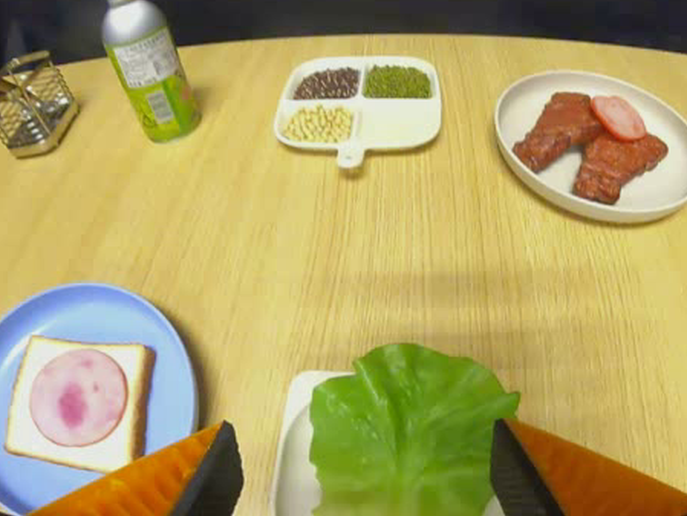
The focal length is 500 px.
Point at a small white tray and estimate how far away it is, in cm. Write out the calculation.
Position in the image: (393, 123)
Opposite edges: (272, 115), (440, 110)
Size in pixels = √((440 - 272)² + (115 - 110)²) = 168 px
Actual size ≈ 16.5 cm
Depth = focal length × actual size / size in pixels = 500 × 16.5 / 168 = 49.1 cm
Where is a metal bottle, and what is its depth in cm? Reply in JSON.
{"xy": [136, 35], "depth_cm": 38.5}
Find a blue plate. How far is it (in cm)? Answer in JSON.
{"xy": [87, 311], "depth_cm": 33.6}
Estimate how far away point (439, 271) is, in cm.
35.8
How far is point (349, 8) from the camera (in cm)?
63.7
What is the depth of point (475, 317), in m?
0.331
